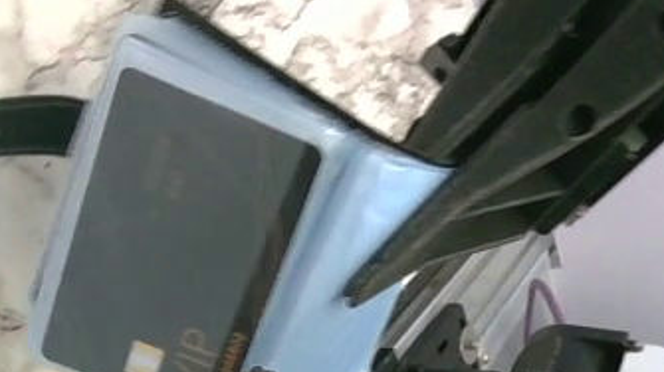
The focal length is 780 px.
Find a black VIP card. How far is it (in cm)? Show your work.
Location: (197, 190)
Edge pixels: (80, 211), (273, 283)
Size in pixels = sqrt((273 - 80)**2 + (283 - 211)**2) = 206 px
Physical size ~ 5.5 cm
Distance = focal length * physical size / size in pixels = 780 * 5.5 / 206 = 20.8 cm
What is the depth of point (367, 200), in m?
0.204
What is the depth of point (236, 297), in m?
0.209
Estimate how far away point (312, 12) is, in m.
0.445
